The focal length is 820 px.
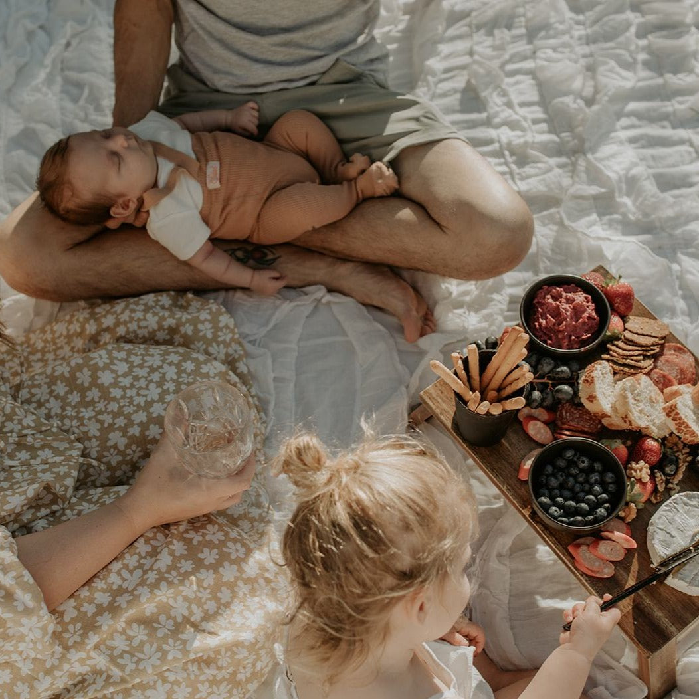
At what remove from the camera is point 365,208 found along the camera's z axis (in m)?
1.78

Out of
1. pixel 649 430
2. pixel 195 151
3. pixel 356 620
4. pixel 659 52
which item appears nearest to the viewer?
pixel 356 620

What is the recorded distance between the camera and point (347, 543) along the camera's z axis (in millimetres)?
1071

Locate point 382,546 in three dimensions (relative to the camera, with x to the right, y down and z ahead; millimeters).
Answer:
(43, 256, 1068)

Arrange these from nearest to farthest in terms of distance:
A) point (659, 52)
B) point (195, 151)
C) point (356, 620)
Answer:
point (356, 620) < point (195, 151) < point (659, 52)

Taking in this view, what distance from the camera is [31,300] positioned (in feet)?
6.28

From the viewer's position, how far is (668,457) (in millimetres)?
1364

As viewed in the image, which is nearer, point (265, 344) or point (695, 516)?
point (695, 516)

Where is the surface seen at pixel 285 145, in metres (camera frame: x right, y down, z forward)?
(-0.14, -0.45, 1.82)

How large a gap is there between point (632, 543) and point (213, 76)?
1.31 meters

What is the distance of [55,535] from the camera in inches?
49.3

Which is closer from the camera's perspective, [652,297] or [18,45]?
[652,297]

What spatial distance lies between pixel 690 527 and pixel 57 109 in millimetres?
1787

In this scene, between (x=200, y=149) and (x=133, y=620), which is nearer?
(x=133, y=620)

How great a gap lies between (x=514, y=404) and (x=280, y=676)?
620 mm

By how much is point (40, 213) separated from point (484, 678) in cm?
131

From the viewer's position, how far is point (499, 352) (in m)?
1.29

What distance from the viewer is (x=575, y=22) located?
2141 millimetres

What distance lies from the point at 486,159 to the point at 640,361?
2.15 ft

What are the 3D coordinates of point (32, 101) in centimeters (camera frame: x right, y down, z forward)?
(-82, -64, 213)

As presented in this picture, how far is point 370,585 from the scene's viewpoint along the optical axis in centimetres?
108

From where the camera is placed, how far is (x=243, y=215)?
1.78 m

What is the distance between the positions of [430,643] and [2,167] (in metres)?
1.55
